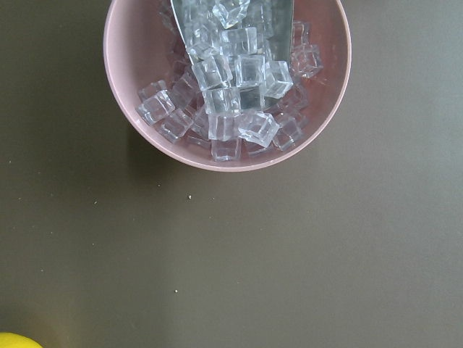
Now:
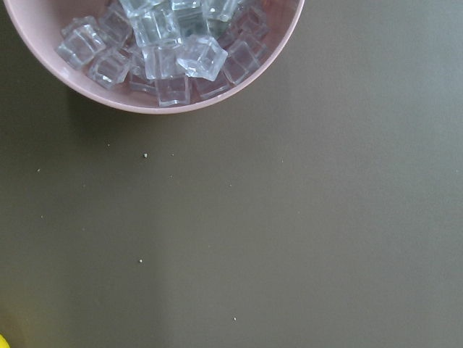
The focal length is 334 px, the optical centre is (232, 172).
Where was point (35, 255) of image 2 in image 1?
[82, 278]
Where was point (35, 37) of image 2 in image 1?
[124, 100]
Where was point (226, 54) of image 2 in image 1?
[278, 126]
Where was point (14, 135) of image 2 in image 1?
[77, 170]
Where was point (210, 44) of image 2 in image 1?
[267, 118]
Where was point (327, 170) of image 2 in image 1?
[346, 222]
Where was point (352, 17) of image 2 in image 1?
[375, 94]
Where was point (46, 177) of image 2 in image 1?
[101, 209]
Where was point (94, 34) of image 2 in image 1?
[167, 98]
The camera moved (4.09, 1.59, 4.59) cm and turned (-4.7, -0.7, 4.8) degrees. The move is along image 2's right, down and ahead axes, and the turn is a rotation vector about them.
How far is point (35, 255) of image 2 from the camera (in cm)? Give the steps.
In image 1: (82, 278)
Lens distortion: small
Corrected for the turn = (82, 278) rotated by (4.7, 0.7, -4.8) degrees = (98, 260)
Parallax in x = 98 − 35 = 63 px
Pixels from centre = 98 − 232 = -134 px
Depth = (focal length × move right − pixels from centre × move ahead) ÷ parallax = (334 × 4.09 − (-134) × 4.59) ÷ 63 = (1366.06 − (-615.06)) ÷ 63 = 1981.12 ÷ 63 = 31.4 cm
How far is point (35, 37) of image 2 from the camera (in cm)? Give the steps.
In image 1: (124, 100)
Lens distortion: small
Corrected for the turn = (124, 100) rotated by (4.7, 0.7, -4.8) degrees = (119, 81)
Parallax in x = 119 − 35 = 84 px
Pixels from centre = 119 − 232 = -113 px
Depth = (focal length × move right − pixels from centre × move ahead) ÷ parallax = (334 × 4.09 − (-113) × 4.59) ÷ 84 = (1366.06 − (-518.67)) ÷ 84 = 1884.73 ÷ 84 = 22.4 cm
